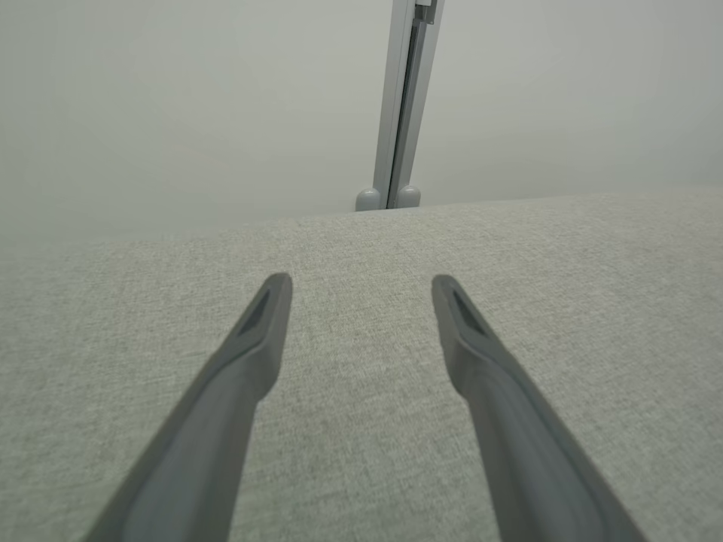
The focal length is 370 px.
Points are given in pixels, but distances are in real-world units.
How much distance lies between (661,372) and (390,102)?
446 mm

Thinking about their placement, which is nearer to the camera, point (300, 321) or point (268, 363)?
point (268, 363)

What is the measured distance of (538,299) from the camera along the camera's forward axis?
194mm

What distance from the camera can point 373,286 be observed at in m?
0.20

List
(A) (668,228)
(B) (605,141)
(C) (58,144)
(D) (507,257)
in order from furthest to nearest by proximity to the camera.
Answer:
(B) (605,141), (C) (58,144), (A) (668,228), (D) (507,257)

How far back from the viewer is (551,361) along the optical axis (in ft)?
0.52

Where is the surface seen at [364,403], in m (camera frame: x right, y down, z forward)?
(0.001, 0.050, 0.139)

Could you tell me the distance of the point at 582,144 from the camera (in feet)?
2.05

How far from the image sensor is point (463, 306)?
9.0 cm

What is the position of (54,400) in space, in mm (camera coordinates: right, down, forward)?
(-111, 47, 134)

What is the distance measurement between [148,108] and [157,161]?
0.210 feet

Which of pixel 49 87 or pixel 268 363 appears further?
pixel 49 87

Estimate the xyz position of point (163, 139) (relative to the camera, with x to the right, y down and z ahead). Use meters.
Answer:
(-0.241, -0.160, 0.445)

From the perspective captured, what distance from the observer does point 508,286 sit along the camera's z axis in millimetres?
203

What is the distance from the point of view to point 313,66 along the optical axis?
44.0 cm

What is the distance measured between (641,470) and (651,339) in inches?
3.05

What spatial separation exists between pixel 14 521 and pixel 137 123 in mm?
437

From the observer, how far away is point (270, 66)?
42.8 cm

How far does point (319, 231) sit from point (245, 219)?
322 mm

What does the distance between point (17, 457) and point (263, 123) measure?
428 millimetres

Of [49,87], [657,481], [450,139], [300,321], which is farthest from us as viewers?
[450,139]

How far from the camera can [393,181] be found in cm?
58.9

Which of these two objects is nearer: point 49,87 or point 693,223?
point 693,223
